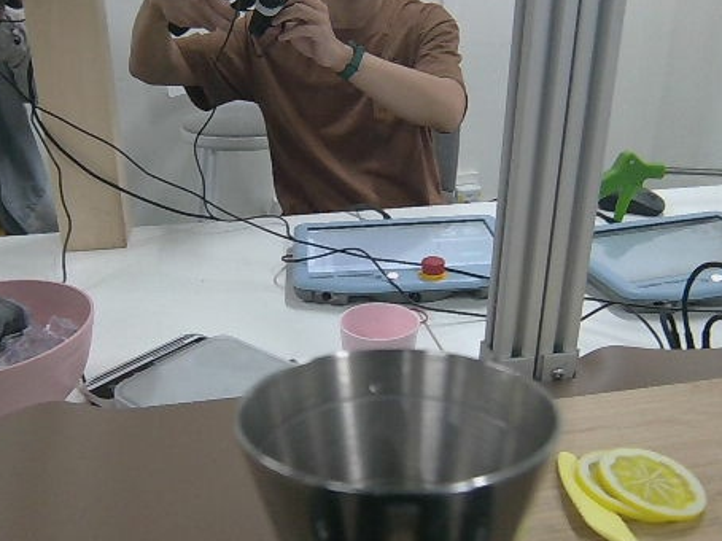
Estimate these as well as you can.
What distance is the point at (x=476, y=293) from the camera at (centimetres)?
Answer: 92.8 centimetres.
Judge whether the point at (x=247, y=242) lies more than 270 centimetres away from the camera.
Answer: No.
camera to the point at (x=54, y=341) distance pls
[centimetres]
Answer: 70.1 centimetres.
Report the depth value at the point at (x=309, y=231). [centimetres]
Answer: 106.9 centimetres.
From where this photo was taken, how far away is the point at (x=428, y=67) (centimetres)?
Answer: 133.0 centimetres.
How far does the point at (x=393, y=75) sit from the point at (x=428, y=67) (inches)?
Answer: 4.8 inches.
